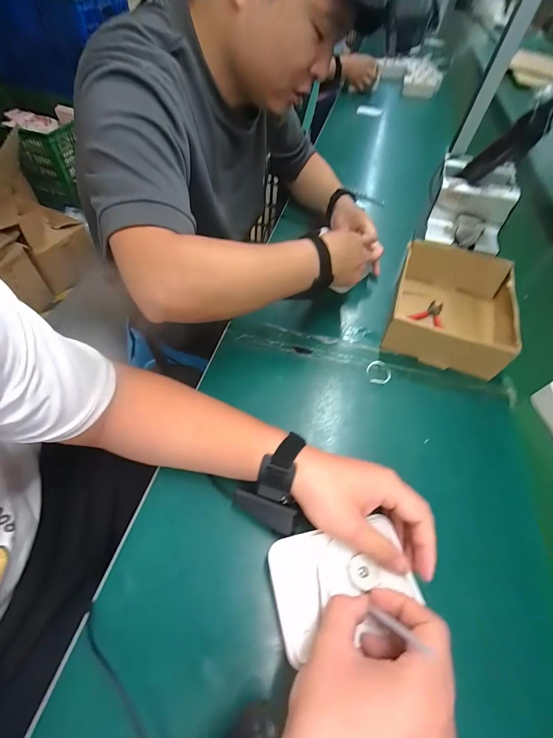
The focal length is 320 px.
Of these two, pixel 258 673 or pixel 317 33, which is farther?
pixel 317 33

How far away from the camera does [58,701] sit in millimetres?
270

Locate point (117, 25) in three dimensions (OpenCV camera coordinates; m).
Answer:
(-0.192, -0.416, 0.392)

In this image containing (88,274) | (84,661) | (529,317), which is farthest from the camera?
(88,274)

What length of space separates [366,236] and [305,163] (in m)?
0.294

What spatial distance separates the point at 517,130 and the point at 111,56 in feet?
1.672

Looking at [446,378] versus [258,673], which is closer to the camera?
[258,673]

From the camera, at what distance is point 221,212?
2.081 feet

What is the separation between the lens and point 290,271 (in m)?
0.403

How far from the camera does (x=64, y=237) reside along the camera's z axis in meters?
1.454

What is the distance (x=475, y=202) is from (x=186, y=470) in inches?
24.18

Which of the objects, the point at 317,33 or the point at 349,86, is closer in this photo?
the point at 317,33

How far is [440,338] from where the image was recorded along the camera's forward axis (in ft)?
1.515

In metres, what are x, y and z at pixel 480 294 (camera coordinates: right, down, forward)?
(0.363, -0.133, 0.575)

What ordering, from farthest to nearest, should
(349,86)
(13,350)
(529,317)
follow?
(349,86)
(529,317)
(13,350)

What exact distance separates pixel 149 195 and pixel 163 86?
0.151 m

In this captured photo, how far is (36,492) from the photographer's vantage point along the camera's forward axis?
1.338 ft

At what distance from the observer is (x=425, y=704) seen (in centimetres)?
18.5

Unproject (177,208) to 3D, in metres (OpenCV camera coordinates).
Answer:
(-0.114, -0.185, 0.374)

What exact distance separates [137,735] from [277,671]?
0.390 feet

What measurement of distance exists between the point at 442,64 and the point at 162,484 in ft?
5.887

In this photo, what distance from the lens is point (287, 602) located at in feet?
0.959

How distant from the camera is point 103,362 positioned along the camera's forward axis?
1.175ft
